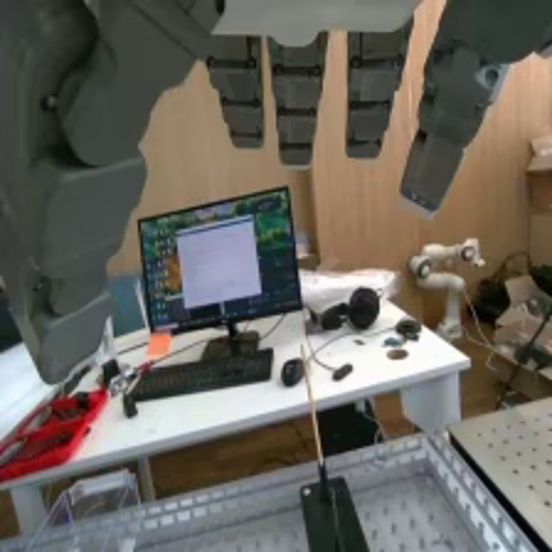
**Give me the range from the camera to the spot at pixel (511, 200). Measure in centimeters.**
approximately 289.5 cm

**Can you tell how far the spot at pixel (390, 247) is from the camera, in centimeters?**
approximately 273.2 cm

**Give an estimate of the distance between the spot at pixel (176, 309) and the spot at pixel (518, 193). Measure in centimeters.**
approximately 304.9 cm

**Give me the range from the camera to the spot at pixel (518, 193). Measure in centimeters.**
approximately 289.8 cm

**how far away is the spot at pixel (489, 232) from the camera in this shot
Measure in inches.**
approximately 113.9 in

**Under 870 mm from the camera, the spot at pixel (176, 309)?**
no

